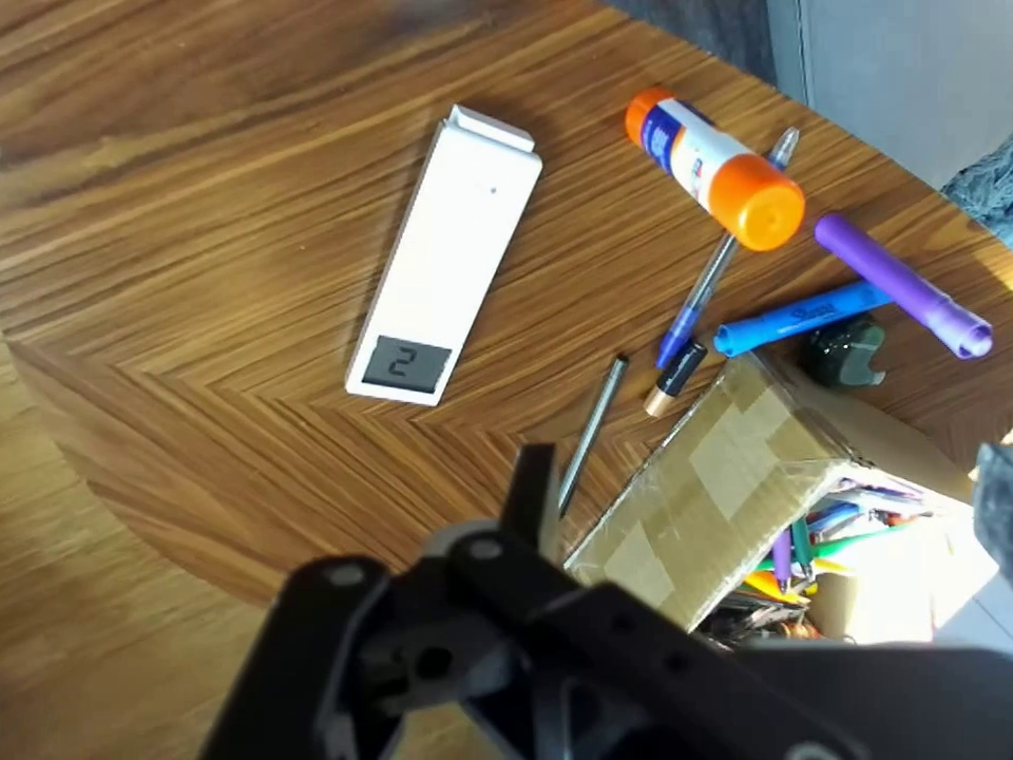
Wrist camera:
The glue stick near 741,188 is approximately 1.0 inches in width.
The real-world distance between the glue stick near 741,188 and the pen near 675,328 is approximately 6.0 inches.
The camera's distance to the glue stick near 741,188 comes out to 10.7 inches.
